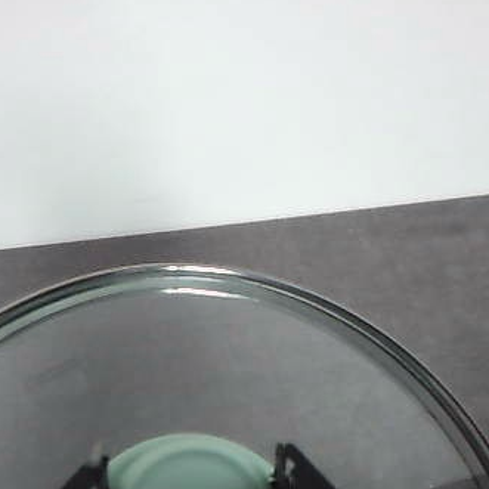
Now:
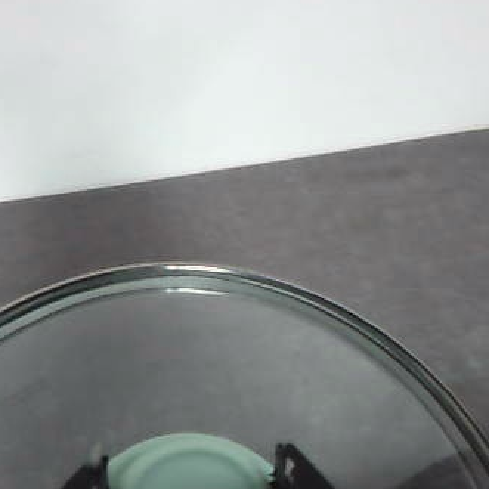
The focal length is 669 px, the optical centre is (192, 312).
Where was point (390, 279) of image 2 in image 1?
[453, 336]
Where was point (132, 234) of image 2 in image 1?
hidden
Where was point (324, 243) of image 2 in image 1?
[386, 295]
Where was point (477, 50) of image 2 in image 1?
out of view
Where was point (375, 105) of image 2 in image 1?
[440, 162]
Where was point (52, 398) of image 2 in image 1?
moved
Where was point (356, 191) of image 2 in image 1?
[418, 245]
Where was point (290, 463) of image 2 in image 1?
on the gripper
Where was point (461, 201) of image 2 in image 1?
out of view
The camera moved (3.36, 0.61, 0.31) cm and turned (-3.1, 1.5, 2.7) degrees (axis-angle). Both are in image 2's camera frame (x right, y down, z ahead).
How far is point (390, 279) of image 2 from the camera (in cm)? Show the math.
Same point in image 1: (453, 336)
Lens distortion: small
With the camera's turn undone = (453, 336) rotated by (3.1, -1.5, -2.7) degrees = (433, 288)
Disparity in x = 433 − 390 = 43 px
Pixels from centre = 433 − 192 = 241 px
Depth = (focal length × move right − pixels from centre × move ahead) / disparity = (669 × 3.36 − 241 × 0.31) / 43 = (2247.84 − 74.71) / 43 = 2173.13 / 43 = 50.5 cm
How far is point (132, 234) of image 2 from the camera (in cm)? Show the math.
Same point in image 1: hidden, so can't triangulate
Estimated depth ≈ 52.2 cm
